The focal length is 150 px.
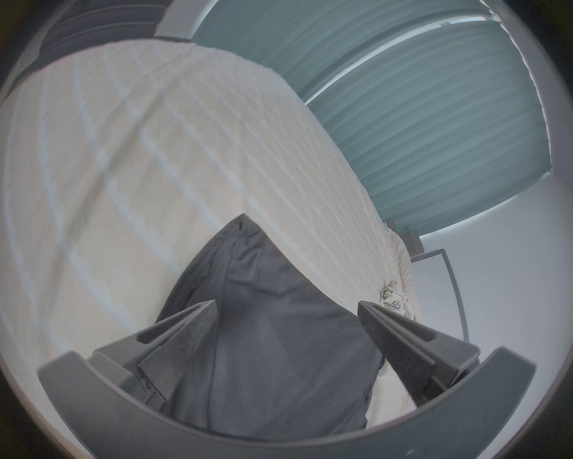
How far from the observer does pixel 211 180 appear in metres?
0.21

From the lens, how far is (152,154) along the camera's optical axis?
0.15 meters

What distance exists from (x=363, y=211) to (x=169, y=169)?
0.86 meters

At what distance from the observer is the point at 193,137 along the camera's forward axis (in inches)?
8.20

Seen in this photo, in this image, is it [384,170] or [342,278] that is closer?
[342,278]

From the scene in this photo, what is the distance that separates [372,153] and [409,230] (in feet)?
3.31

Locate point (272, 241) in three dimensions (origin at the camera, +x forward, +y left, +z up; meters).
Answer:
(0.257, 0.022, -0.020)

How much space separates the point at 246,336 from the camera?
0.17 meters

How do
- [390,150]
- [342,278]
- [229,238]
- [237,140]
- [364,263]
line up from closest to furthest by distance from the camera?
1. [229,238]
2. [237,140]
3. [342,278]
4. [364,263]
5. [390,150]

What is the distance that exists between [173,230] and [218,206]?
0.235 ft

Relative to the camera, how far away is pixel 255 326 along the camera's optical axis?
17.9 cm

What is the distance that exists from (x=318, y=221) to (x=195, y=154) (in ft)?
1.01

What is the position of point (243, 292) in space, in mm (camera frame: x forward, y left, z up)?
(180, 53, -77)

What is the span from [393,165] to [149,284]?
162.6 cm

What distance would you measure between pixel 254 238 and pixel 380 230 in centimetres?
98.5

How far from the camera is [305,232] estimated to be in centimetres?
33.2

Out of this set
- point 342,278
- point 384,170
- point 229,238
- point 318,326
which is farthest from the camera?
point 384,170

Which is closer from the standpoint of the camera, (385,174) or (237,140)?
(237,140)

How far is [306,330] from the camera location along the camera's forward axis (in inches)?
9.15

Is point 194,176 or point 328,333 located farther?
point 328,333

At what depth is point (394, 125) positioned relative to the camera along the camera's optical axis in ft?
3.09

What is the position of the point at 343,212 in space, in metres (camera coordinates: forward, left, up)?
(0.545, -0.208, 0.065)

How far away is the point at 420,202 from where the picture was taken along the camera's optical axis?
1240 millimetres
